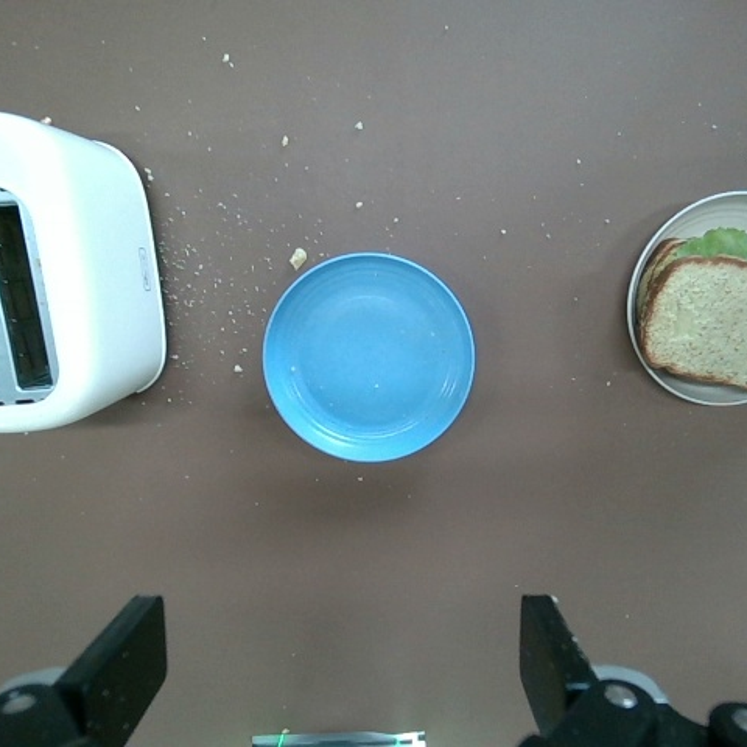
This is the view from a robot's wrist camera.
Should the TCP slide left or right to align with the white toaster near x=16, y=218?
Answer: Left!
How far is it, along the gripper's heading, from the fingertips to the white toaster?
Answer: It's 11.1 in.
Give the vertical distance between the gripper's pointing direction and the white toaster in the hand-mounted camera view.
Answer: 6.1 in up in the tool frame.
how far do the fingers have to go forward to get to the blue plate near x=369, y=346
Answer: Roughly 16.6 in.
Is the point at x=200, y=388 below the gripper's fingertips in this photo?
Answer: No.
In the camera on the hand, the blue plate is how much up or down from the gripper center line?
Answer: A correction of 2.3 in up.
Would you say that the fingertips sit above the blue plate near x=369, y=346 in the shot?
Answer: No.
